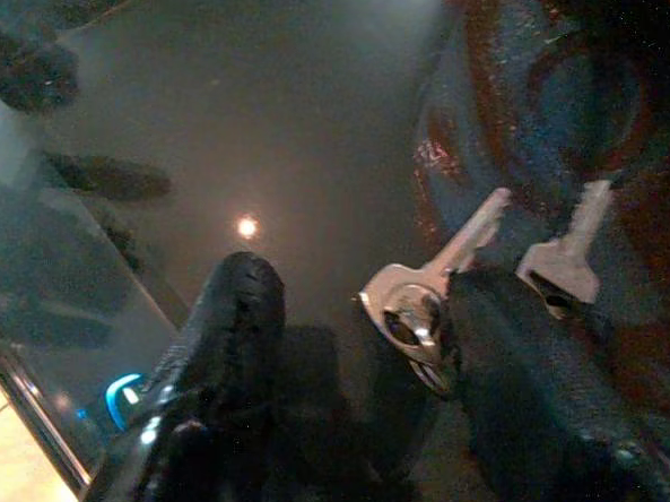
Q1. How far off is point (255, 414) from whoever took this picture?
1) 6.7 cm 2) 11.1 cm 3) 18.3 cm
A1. 1

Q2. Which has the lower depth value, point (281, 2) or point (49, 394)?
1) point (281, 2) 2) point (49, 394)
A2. 2

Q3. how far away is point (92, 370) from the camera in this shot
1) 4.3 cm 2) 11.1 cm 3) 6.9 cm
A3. 2

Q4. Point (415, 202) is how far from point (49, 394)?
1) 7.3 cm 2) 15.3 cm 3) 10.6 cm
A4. 3

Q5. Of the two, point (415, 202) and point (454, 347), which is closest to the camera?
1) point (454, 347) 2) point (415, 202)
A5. 1

